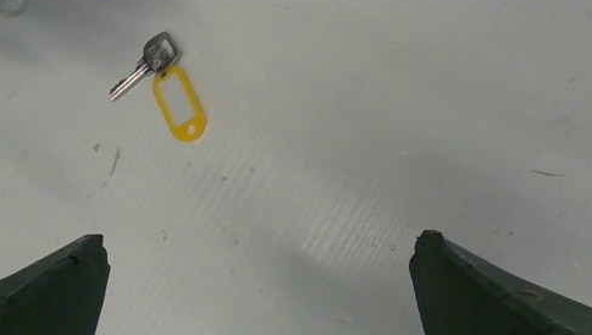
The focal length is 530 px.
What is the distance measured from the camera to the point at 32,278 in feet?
0.333

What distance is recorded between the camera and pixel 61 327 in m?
0.111

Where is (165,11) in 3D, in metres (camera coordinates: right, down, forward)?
(-0.080, -0.094, 0.318)

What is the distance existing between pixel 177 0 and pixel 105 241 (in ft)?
0.493

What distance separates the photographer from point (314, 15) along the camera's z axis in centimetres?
29.4

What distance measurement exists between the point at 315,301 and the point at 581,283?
0.122 meters

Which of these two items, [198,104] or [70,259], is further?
[198,104]

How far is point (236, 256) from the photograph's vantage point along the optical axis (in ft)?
0.924

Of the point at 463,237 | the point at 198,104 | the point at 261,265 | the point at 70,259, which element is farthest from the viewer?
the point at 198,104

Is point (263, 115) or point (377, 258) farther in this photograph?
point (263, 115)

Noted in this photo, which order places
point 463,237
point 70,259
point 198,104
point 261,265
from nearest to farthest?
point 70,259
point 463,237
point 261,265
point 198,104

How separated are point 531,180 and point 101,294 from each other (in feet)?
0.663

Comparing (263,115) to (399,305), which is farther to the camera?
(263,115)

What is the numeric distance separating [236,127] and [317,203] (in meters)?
0.063

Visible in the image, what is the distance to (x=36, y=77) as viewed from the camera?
33.4 centimetres

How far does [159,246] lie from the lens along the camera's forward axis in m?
0.293

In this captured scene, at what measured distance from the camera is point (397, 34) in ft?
0.923

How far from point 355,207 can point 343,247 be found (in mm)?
21

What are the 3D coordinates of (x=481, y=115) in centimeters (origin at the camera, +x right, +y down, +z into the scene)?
(9.0, -2.5, 26.5)

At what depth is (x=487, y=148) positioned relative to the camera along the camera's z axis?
0.261 m

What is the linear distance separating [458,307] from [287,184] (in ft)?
0.562

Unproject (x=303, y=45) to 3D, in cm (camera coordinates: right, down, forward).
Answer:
(0.3, -6.7, 29.3)

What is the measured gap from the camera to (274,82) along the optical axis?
0.962 ft
